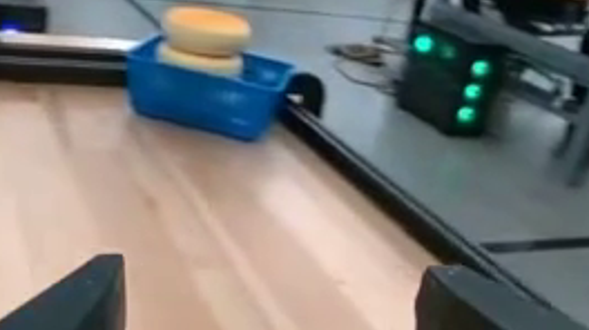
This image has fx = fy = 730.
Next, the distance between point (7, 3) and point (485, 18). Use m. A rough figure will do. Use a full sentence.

Measured point to point, point (7, 3) and point (485, 18) are 2.3 m apart.

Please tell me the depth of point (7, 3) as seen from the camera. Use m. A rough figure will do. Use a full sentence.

The camera's distance to point (7, 3) comes out to 2.5 m.

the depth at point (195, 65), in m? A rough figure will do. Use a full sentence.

The distance from the camera to point (195, 65) is 0.7 m.

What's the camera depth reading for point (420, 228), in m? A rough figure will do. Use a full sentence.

The distance from the camera to point (420, 228) is 0.6 m.

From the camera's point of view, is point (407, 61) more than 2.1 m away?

Yes

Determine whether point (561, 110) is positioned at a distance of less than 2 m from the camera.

No

